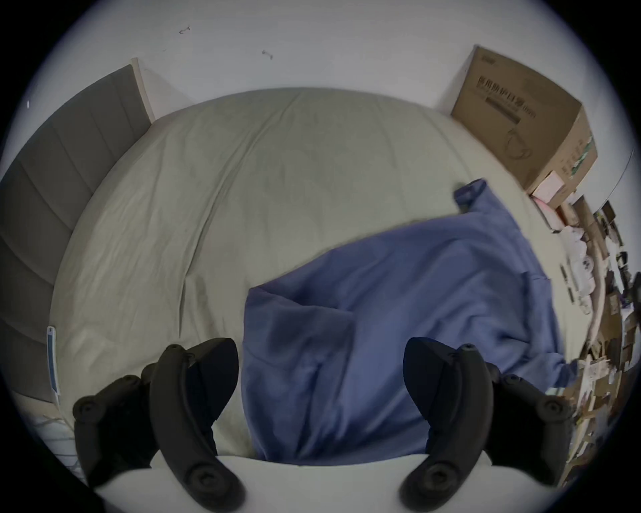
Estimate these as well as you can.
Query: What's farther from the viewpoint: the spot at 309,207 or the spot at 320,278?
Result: The farther one is the spot at 309,207.
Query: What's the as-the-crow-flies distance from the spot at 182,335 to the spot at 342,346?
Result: I get 0.160 metres.
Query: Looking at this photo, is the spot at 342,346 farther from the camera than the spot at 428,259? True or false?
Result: false
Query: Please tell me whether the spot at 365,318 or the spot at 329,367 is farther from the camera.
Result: The spot at 365,318, by depth.
